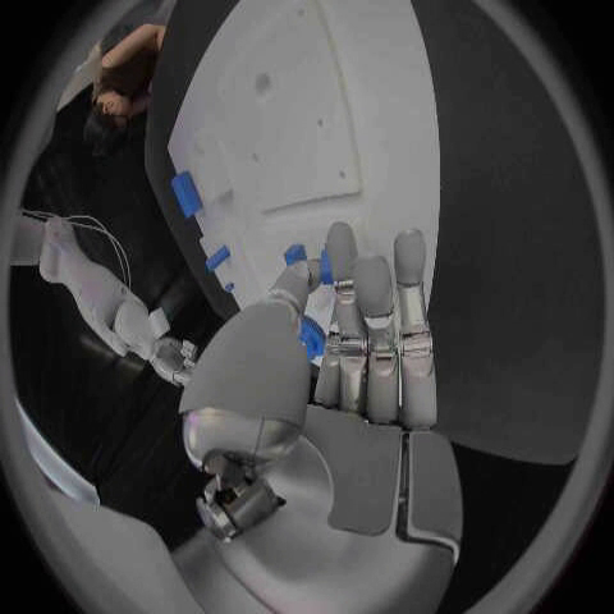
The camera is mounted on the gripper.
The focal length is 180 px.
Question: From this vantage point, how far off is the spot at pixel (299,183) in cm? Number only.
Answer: 12.6

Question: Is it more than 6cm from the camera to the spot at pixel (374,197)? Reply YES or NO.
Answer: YES

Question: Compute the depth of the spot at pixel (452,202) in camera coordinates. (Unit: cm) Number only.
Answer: 8.1

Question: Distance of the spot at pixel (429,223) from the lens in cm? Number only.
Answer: 9.5

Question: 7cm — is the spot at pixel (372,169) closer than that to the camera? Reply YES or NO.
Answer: NO

